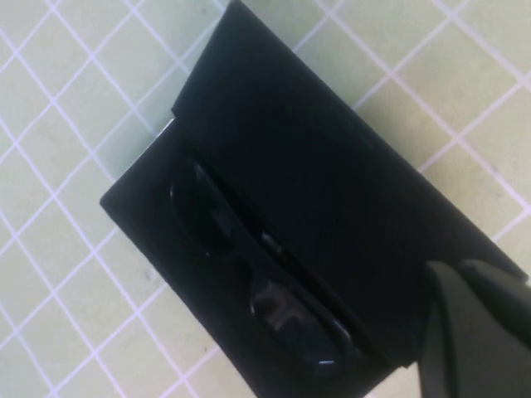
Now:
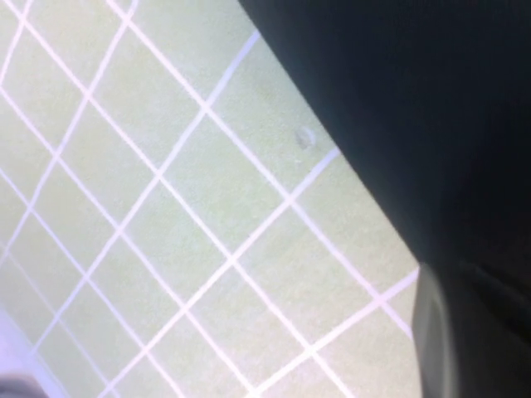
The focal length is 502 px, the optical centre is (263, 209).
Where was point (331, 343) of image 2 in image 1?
out of view
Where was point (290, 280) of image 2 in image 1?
[132, 366]
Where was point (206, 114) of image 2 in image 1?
[93, 256]
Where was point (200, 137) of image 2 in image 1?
[86, 270]
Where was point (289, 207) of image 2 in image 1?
[137, 317]
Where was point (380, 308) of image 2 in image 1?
[184, 383]
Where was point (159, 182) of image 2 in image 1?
[53, 297]
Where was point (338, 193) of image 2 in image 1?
[166, 309]
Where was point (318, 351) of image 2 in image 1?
out of view
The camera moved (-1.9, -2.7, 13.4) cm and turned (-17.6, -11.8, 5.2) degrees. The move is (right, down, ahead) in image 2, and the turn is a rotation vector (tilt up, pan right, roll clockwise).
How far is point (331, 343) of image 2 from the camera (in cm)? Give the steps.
In image 1: out of view, so can't triangulate
Depth by eye ≈ 19.2 cm
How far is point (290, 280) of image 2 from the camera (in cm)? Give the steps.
In image 1: (132, 366)
Lens distortion: small
With the camera's turn undone = (132, 366) rotated by (17.6, 11.8, -5.2) degrees = (249, 210)
Disparity in y = 210 − 280 = -70 px
Pixels from centre = 210 − 209 = 1 px
Depth = (focal length × move down − pixels from centre × move ahead) ÷ disparity = (502 × (-2.7) − 1 × 13.4) ÷ (-70) = (-1355.4 − 13.4) ÷ (-70) = -1368.8 ÷ (-70) = 19.6 cm
